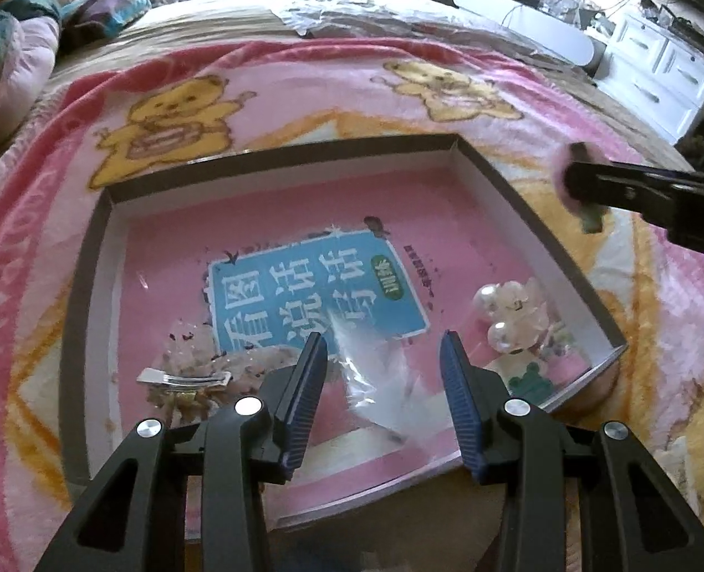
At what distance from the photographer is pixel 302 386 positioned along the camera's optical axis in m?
0.09

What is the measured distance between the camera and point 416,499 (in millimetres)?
142

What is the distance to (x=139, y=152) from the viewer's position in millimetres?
282

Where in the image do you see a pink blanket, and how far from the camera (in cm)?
(328,80), 39.2 cm

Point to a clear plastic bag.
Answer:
(378, 379)

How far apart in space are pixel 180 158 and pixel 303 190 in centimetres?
13.5

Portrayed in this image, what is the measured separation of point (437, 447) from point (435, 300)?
91mm

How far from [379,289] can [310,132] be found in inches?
7.64

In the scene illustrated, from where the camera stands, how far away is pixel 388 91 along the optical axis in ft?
1.27

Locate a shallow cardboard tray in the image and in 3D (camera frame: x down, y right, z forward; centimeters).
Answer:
(101,251), at (-1.9, -17.2, 18.6)

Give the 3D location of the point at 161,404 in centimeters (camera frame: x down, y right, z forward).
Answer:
(5.2, -8.2, 12.4)

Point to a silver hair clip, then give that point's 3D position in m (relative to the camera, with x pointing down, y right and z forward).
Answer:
(184, 383), at (0.042, -0.072, 0.130)

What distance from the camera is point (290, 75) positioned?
39.4cm

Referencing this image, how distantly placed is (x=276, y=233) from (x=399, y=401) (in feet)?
0.45

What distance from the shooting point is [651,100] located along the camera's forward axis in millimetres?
845

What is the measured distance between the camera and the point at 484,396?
83 mm

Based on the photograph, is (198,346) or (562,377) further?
(562,377)

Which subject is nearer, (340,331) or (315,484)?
(315,484)

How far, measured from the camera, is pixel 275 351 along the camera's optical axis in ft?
0.51

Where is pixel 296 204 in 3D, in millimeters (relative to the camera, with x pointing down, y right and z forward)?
(-60, -42, 248)

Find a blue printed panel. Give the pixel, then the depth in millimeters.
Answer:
[317, 290], 205 millimeters

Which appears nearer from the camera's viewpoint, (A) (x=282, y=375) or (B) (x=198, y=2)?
(A) (x=282, y=375)
